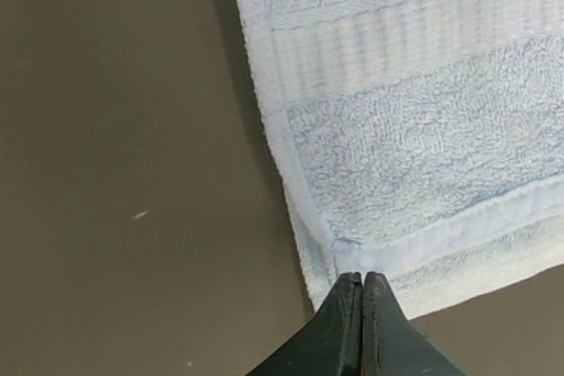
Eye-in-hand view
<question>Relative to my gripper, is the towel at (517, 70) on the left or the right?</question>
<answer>That's right.</answer>
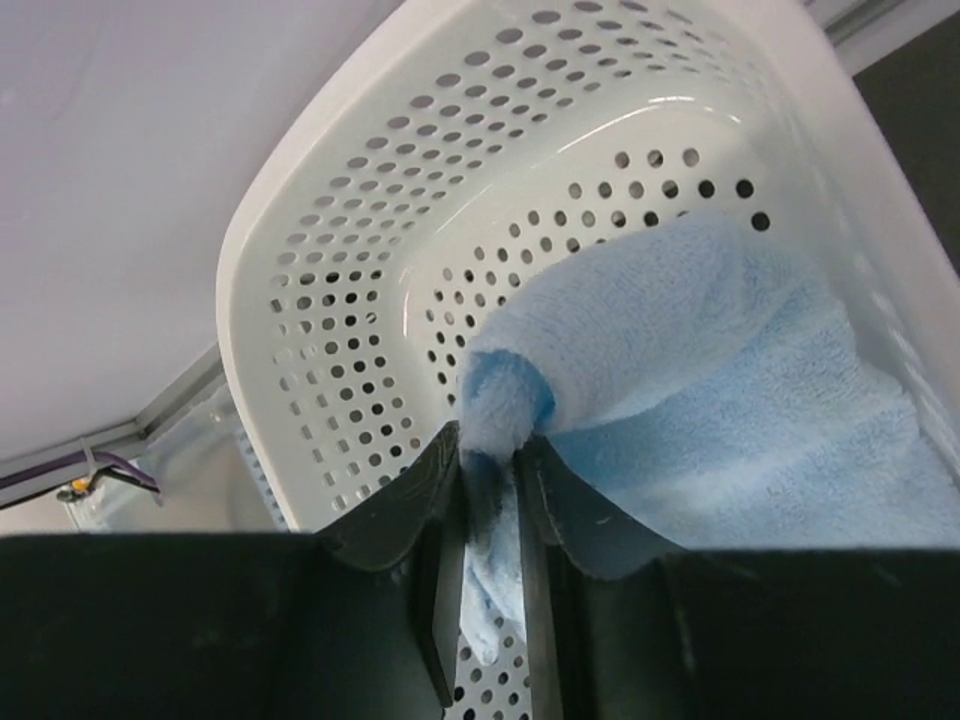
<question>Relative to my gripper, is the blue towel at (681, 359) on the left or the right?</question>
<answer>That's right.</answer>
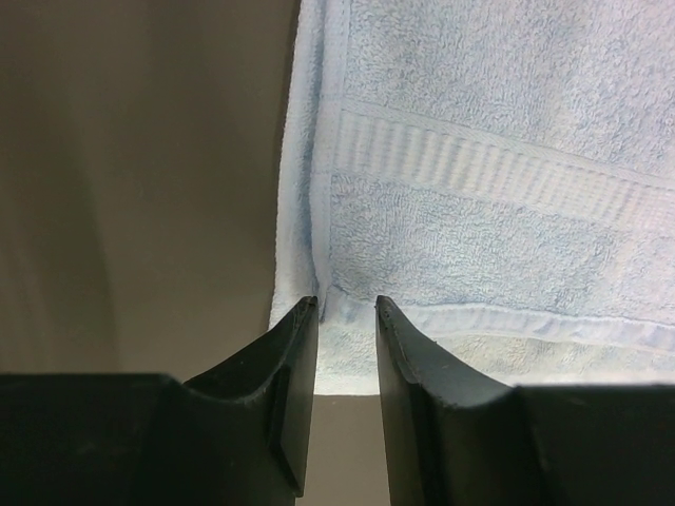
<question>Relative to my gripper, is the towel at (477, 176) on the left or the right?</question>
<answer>That's right.</answer>
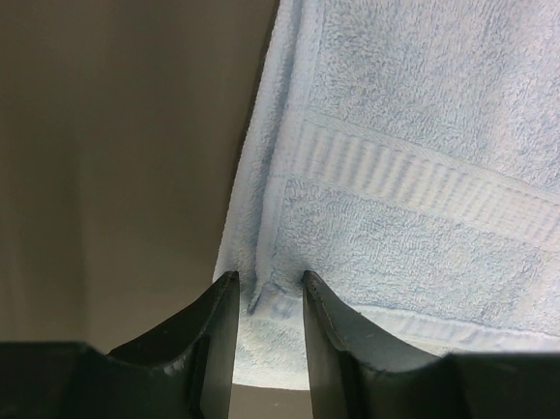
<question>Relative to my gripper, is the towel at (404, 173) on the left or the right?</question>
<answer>That's right.</answer>
